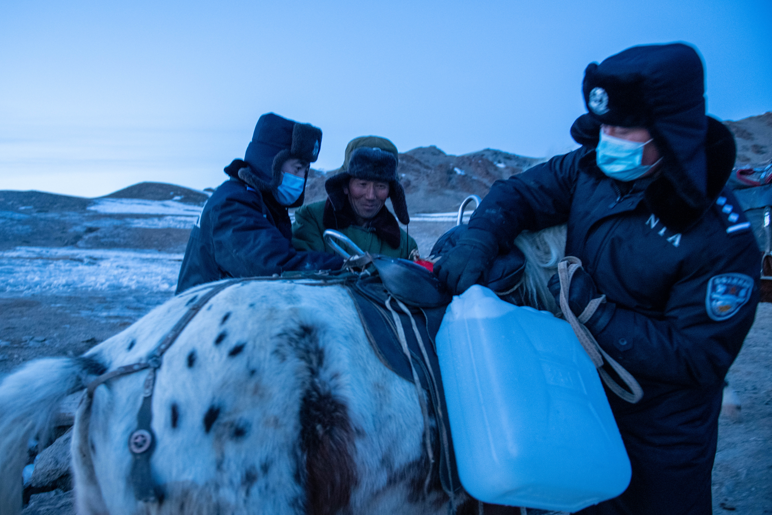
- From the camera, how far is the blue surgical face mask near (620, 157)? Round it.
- Around 4 feet.
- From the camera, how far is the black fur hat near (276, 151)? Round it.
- Around 6 feet.
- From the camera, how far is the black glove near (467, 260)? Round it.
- Around 4 feet.
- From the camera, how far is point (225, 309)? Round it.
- Around 3 feet.
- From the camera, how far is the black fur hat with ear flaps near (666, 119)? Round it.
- Around 4 feet.
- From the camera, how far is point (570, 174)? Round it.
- Around 5 feet.
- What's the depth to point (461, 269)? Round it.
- Around 4 feet.
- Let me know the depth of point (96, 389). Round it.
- Around 3 feet.
